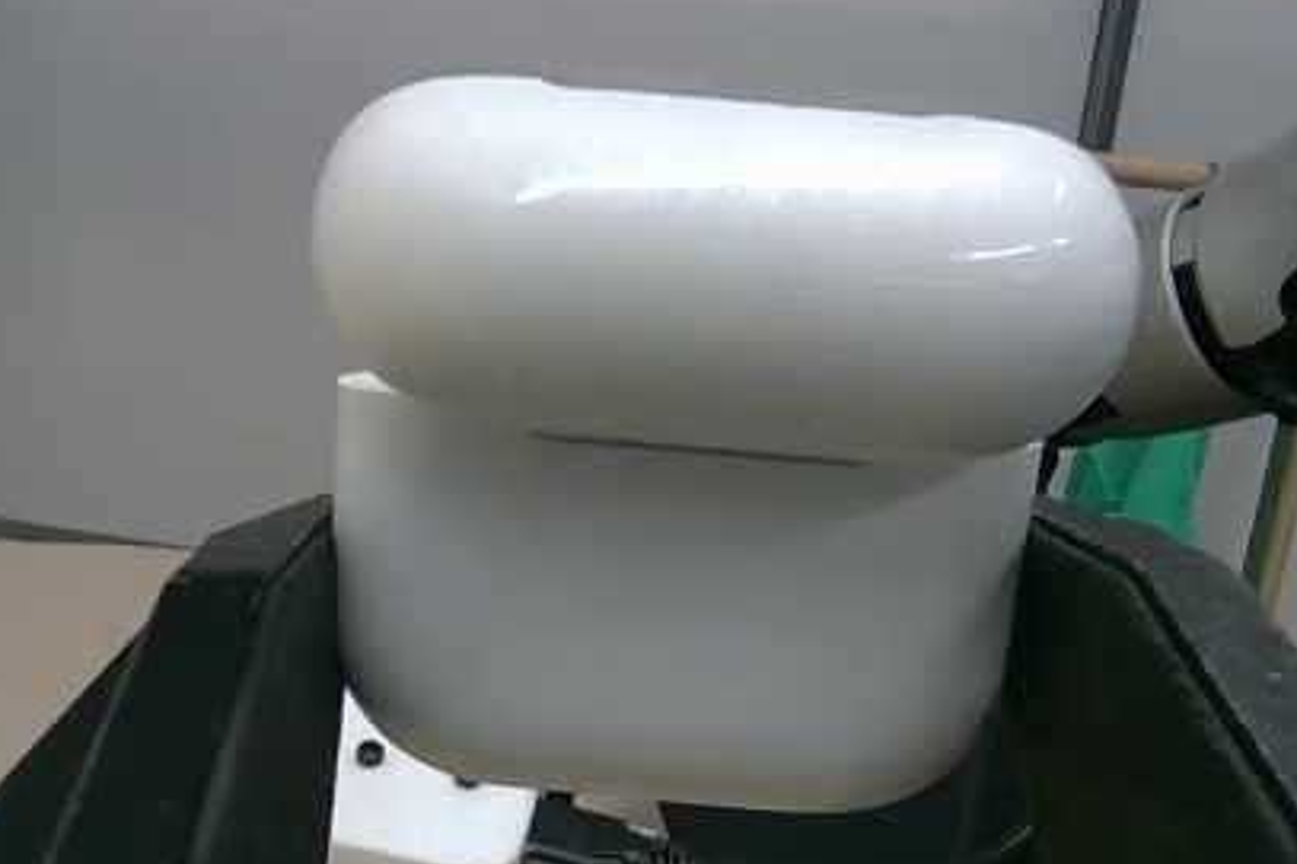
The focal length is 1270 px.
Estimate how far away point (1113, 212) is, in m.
0.075
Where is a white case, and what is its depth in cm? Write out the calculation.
Pixel: (686, 473)
Edges: (677, 802), (738, 103)
Span in pixels = sqrt((738 - 677)^2 + (802 - 103)^2) = 702 px
Actual span: about 4.9 cm
Distance from the camera = focal length * actual span / span in pixels = 1270 * 4.9 / 702 = 8.9 cm
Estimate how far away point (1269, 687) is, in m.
0.067
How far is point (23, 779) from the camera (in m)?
0.066
